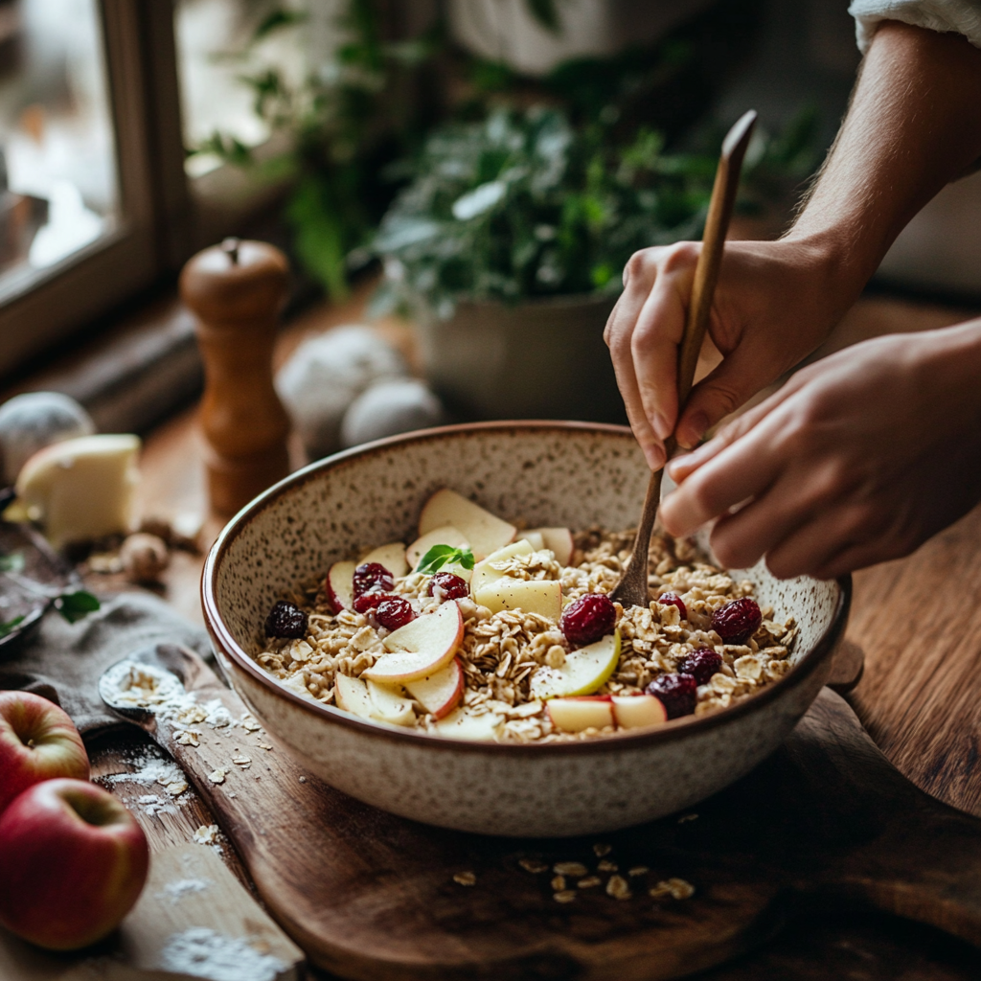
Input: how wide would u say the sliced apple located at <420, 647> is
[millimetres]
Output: 24
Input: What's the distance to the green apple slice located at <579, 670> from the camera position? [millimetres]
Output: 706
